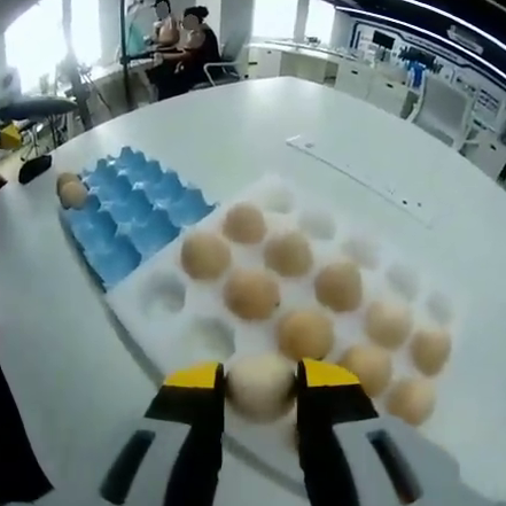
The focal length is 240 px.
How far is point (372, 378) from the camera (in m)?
0.138
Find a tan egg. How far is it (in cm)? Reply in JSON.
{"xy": [251, 296], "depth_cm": 17.8}
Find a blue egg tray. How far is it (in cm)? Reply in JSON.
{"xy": [139, 207], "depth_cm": 24.9}
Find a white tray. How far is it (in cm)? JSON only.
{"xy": [174, 316], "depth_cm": 17.2}
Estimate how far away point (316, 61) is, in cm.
273.0
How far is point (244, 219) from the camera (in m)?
0.219
